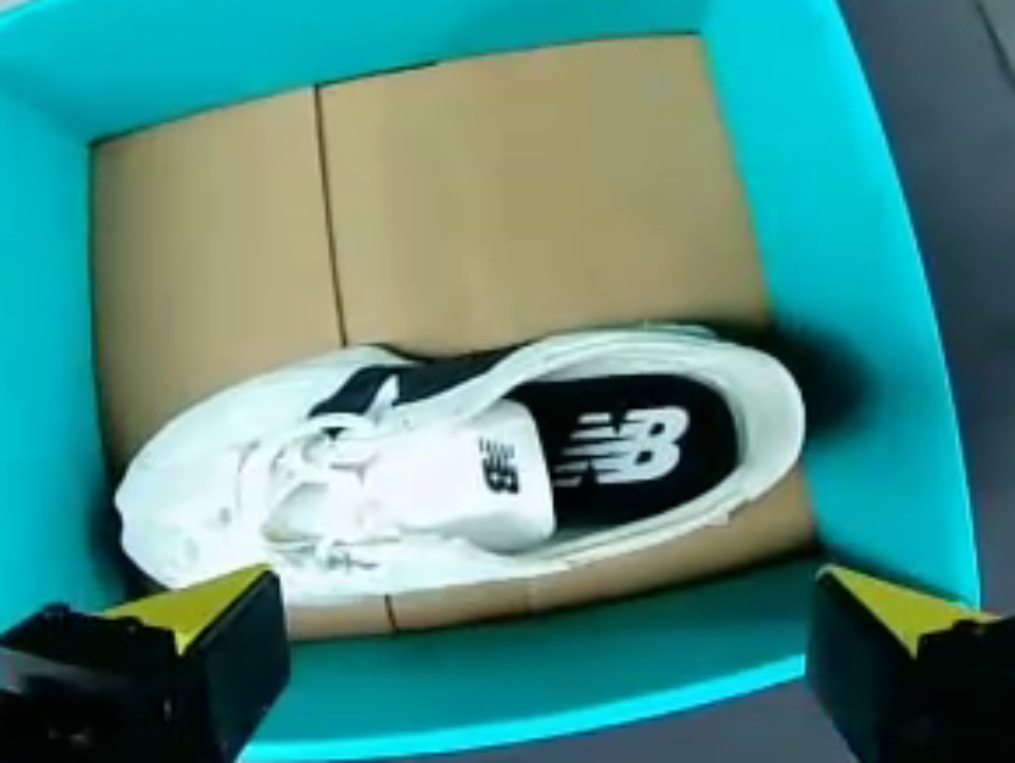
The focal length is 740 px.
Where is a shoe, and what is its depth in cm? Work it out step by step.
Location: (362, 474)
Endpoints: (449, 362), (473, 581)
Apparent size = sqrt((473 - 449)**2 + (581 - 362)**2) = 220 px
Actual size ~ 8.0 cm
Depth = focal length * actual size / apparent size = 740 * 8.0 / 220 = 26.9 cm
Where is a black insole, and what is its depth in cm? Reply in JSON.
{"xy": [642, 446], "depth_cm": 28.8}
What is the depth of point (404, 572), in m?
0.250
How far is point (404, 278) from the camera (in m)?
0.353
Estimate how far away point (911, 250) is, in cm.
22.6
